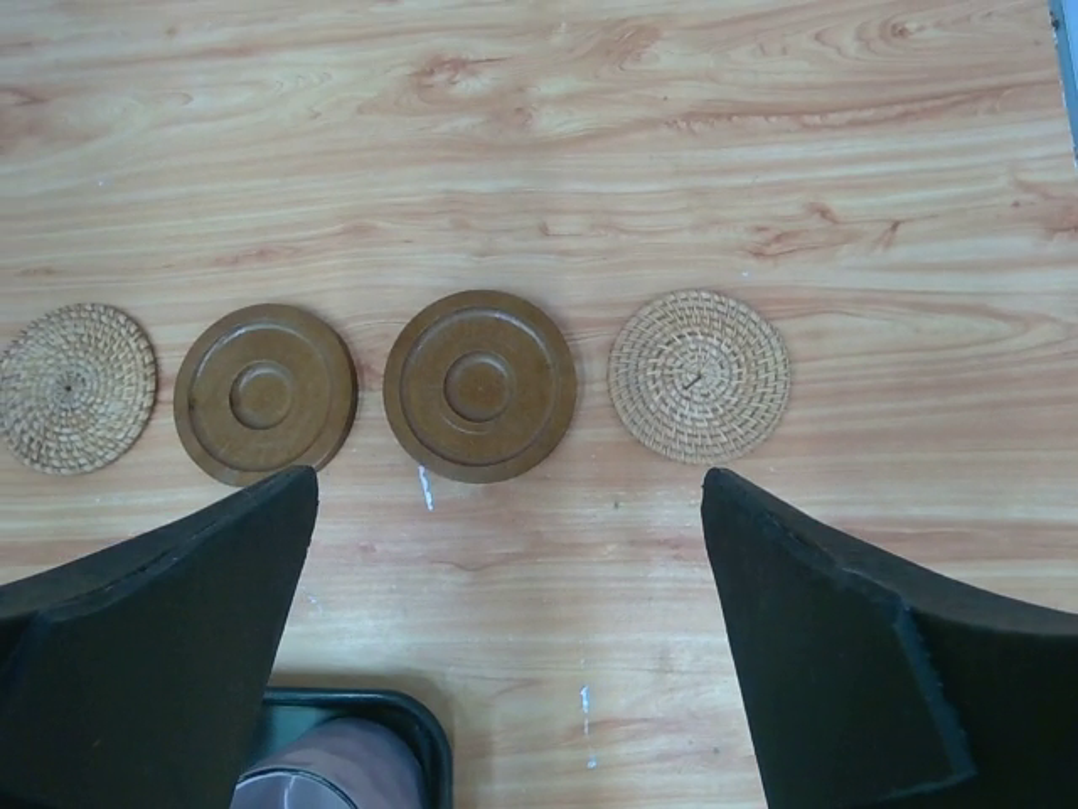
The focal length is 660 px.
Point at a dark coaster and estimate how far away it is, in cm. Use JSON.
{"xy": [480, 371], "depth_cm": 37.0}
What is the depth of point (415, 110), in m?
0.409
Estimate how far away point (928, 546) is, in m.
0.341
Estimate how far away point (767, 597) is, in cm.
11.0
